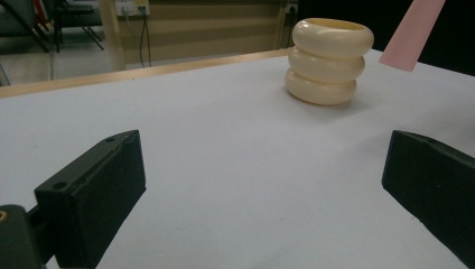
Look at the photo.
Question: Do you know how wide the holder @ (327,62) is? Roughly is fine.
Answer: Maybe 10 cm.

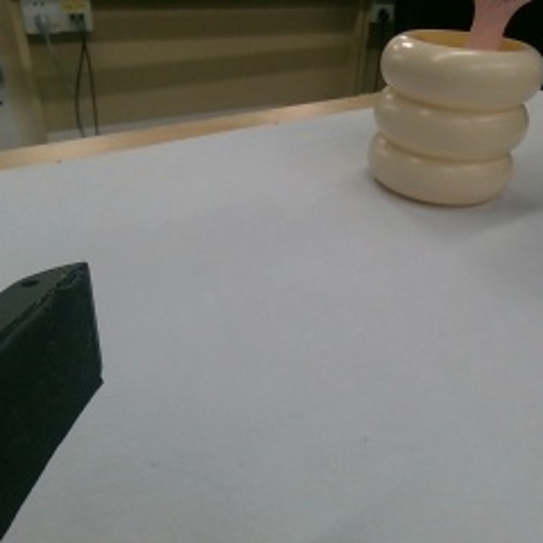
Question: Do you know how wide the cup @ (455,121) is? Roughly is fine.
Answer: Maybe 10 cm.

